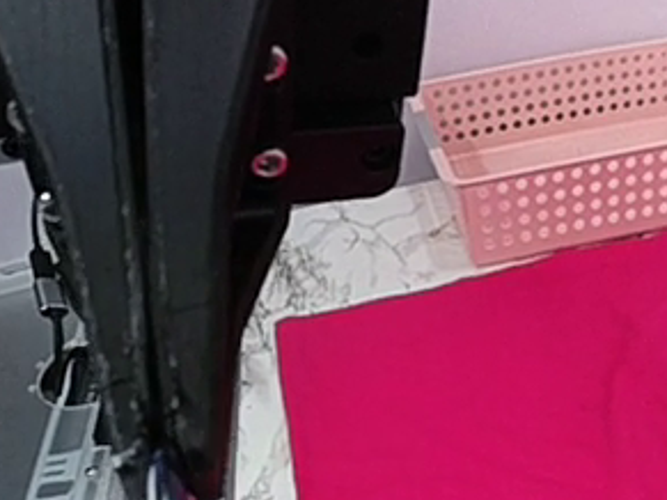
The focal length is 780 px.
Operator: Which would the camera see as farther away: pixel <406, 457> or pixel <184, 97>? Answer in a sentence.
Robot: Comparing pixel <184, 97> and pixel <406, 457>, the more distant object is pixel <406, 457>.
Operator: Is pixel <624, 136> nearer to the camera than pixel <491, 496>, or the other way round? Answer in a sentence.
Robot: Measured from the camera, the closer of pixel <491, 496> and pixel <624, 136> is pixel <491, 496>.
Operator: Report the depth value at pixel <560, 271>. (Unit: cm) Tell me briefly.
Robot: The picture puts pixel <560, 271> at a depth of 59.1 centimeters.
